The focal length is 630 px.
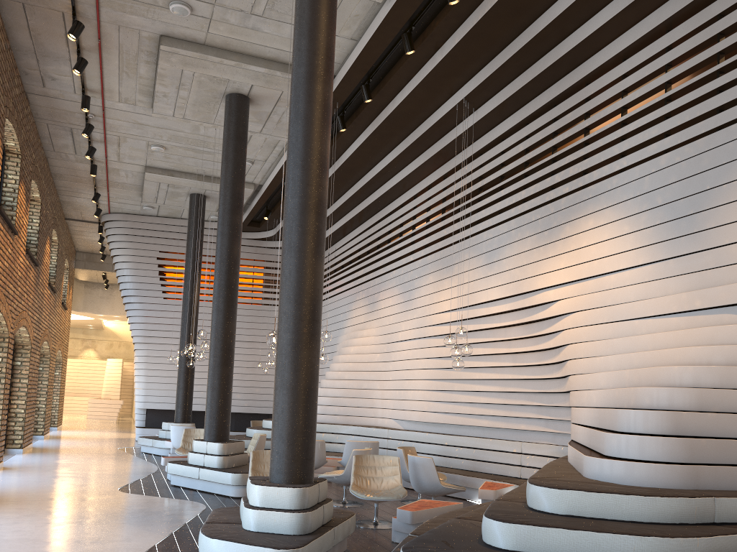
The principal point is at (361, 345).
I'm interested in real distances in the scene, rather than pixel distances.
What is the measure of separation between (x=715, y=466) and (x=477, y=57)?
19.1 feet

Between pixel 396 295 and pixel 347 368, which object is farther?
pixel 347 368

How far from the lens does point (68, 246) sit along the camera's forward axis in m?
19.3

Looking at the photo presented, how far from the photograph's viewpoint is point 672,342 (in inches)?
224

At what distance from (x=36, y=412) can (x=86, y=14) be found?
11.6m

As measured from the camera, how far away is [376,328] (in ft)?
42.1

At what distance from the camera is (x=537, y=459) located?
29.5 ft

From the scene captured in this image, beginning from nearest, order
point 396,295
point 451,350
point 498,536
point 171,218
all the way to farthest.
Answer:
1. point 498,536
2. point 451,350
3. point 396,295
4. point 171,218

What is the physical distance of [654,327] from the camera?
20.0 feet

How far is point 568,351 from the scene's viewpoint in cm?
734

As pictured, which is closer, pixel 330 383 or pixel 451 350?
pixel 451 350

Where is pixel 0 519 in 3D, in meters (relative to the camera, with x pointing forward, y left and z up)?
(6.66, 3.78, -1.84)

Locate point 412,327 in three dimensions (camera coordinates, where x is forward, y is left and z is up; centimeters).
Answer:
(1127, -90, 31)

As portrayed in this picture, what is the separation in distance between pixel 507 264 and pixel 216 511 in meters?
5.04

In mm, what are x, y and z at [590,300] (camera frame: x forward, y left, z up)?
(6994, -2528, 491)

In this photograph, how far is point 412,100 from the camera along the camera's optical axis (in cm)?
919

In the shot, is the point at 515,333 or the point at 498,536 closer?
the point at 498,536

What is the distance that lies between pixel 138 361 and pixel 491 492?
12422 millimetres

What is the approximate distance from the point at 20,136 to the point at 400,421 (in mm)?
7916

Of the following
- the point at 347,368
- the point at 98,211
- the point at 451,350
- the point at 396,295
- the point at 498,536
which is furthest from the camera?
the point at 98,211

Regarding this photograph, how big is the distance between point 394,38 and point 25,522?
7.17 meters

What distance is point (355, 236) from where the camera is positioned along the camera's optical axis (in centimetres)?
1496

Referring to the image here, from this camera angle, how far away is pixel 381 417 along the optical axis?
12203mm
